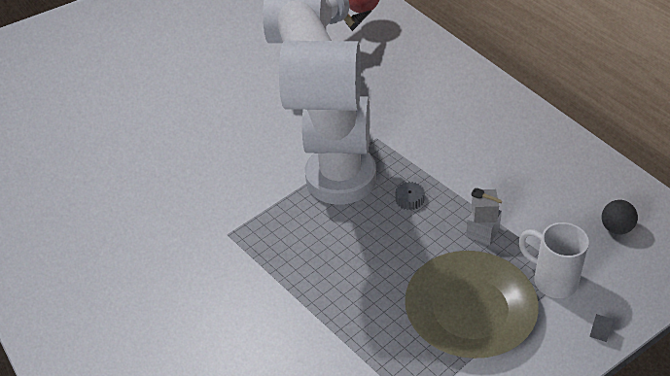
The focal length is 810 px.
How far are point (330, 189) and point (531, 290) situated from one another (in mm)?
374

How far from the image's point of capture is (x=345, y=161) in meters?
1.35

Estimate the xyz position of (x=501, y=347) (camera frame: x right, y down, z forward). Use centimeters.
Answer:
(23.8, 22.8, 114.6)

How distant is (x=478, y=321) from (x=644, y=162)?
621 mm

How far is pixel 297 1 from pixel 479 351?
0.69 metres

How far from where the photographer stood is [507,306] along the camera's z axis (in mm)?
1210

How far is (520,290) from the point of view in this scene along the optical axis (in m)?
1.22

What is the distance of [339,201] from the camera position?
1.38m

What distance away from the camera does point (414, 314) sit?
119.7 centimetres

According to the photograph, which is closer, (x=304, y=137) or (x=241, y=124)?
(x=304, y=137)

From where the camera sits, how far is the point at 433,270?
1254mm

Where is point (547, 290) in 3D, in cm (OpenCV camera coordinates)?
(32.4, 15.5, 121.4)

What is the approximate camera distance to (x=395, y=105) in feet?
5.14

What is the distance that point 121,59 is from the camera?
1724 millimetres

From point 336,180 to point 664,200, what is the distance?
21.98 inches

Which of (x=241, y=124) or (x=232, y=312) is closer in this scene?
(x=232, y=312)

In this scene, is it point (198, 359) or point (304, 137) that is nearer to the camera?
point (198, 359)
